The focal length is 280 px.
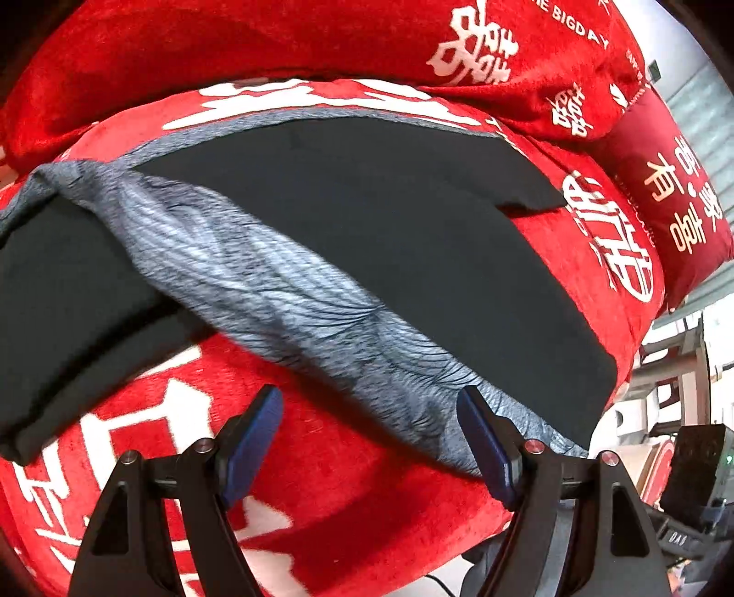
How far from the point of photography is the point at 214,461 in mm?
63

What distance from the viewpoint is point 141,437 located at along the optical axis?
0.311 ft

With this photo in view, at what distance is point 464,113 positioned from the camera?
1.058ft

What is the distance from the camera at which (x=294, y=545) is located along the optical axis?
100 millimetres

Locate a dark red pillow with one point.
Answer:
[674, 202]

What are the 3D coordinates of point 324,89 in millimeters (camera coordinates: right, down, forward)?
(-51, -254, 246)

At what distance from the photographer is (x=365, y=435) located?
0.441 feet

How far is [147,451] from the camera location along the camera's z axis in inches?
3.68

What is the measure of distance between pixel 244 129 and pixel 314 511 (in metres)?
0.236

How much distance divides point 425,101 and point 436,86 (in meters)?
0.058

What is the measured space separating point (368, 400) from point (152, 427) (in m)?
0.109

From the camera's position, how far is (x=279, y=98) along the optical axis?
0.220 metres

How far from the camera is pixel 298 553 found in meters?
0.098

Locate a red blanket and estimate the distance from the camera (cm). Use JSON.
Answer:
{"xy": [357, 515], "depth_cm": 11.6}

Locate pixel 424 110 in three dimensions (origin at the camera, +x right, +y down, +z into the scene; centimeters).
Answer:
(7.1, -25.7, 28.8)

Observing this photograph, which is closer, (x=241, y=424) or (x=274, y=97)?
(x=241, y=424)

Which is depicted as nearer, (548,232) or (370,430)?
(370,430)

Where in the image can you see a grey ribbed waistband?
(285, 294)

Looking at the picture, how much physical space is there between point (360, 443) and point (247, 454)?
0.234 ft

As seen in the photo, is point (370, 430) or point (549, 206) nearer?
point (370, 430)
